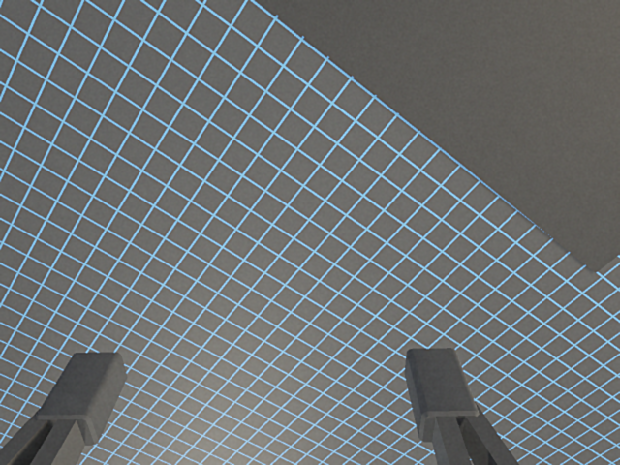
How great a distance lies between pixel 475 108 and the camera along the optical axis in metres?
0.169

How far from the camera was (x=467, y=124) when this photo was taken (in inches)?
6.76

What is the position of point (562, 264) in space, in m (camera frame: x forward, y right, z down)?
(0.201, 0.105, 0.013)

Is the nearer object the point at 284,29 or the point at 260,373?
the point at 284,29

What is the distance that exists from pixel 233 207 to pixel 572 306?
0.151 meters

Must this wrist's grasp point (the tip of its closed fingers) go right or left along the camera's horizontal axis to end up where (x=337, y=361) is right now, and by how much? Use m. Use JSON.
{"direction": "right", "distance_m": 0.021}

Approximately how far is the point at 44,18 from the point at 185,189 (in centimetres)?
7.1

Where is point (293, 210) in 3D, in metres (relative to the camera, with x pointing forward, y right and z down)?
(0.190, -0.007, -0.009)

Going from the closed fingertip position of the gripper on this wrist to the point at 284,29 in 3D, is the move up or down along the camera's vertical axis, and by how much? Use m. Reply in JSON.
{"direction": "up", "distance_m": 0.090}

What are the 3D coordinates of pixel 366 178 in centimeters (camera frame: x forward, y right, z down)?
(18.3, 2.1, -2.0)

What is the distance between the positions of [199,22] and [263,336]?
5.22 inches

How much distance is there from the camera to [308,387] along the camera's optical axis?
9.29 inches

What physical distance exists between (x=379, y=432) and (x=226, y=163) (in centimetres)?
16.2

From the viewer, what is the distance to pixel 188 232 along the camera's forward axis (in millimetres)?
195

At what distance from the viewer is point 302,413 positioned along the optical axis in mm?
245

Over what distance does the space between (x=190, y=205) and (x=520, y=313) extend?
14.9cm

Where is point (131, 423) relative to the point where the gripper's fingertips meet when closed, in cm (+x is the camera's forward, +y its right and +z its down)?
(16.1, -8.4, 7.5)

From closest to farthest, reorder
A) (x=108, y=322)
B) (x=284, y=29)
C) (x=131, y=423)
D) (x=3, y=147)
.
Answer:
(x=284, y=29) → (x=3, y=147) → (x=108, y=322) → (x=131, y=423)

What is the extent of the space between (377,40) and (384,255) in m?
0.083

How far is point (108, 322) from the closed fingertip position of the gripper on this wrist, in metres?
0.153

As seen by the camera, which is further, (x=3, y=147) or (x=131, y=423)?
(x=131, y=423)

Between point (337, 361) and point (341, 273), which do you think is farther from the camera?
point (337, 361)

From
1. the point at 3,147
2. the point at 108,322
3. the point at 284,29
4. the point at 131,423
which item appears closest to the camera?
the point at 284,29

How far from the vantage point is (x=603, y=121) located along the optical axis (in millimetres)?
171

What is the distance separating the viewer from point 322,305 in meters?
0.212

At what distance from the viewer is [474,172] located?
18.0 cm

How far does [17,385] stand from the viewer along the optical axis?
0.777ft
